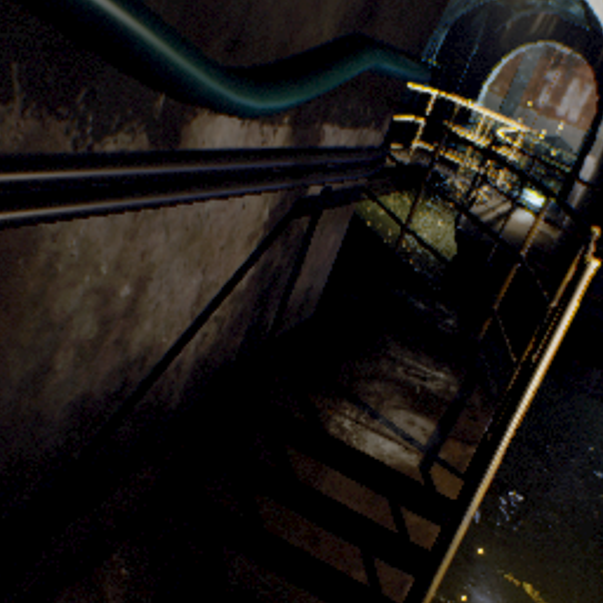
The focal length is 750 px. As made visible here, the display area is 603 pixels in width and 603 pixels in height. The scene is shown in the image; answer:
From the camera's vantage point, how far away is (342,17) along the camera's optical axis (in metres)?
3.39

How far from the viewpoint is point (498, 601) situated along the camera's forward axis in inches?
179

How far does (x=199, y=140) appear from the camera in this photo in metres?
2.77

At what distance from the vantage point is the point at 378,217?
14210 mm

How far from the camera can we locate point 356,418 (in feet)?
13.1

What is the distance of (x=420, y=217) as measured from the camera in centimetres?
1576

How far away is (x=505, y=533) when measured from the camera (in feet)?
17.6

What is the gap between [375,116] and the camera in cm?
447

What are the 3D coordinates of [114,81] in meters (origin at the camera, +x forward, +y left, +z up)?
(2.20, 0.50, 0.56)

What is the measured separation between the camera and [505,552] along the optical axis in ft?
16.8
